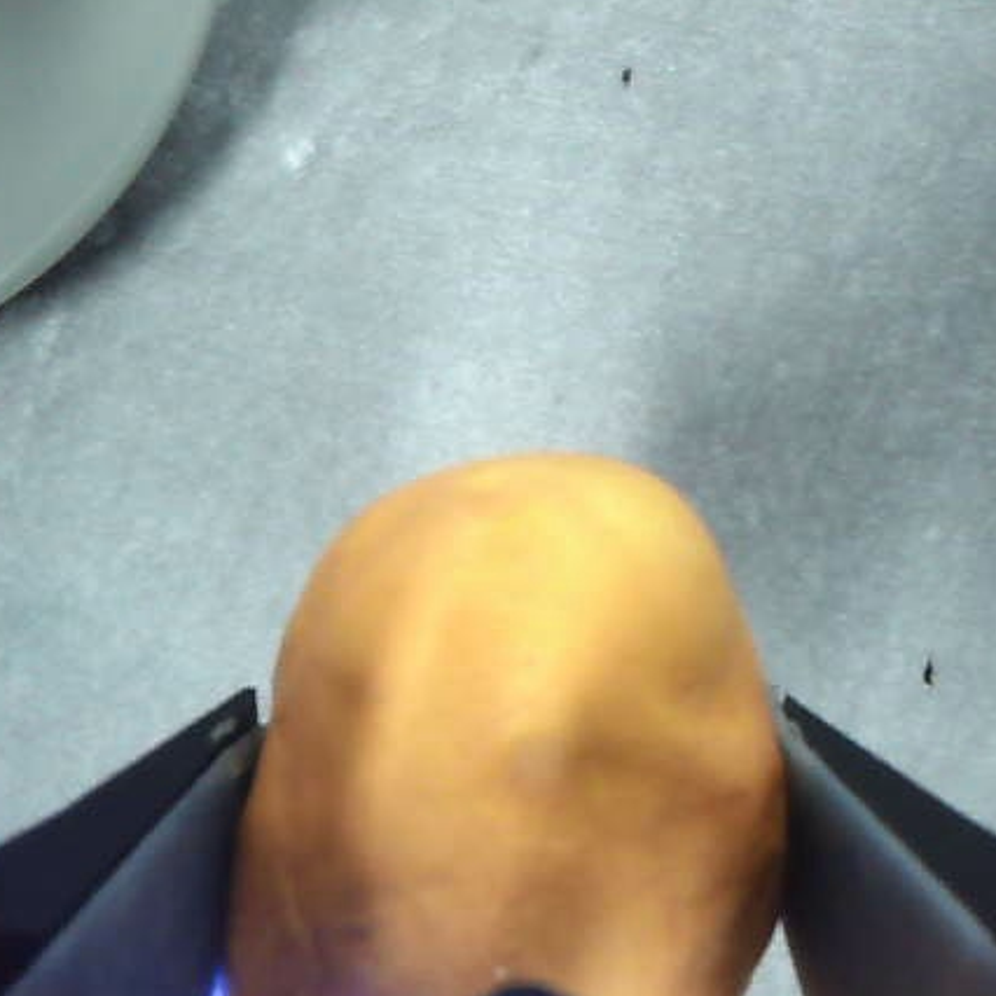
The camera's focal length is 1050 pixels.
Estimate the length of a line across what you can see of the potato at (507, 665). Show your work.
Real span ≈ 5.3 cm
Edge pixels: (507, 457), (507, 983)
Apparent span = 983 - 457 = 526 px
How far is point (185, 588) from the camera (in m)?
0.272
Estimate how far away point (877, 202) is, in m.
0.263
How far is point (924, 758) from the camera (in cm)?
25.3
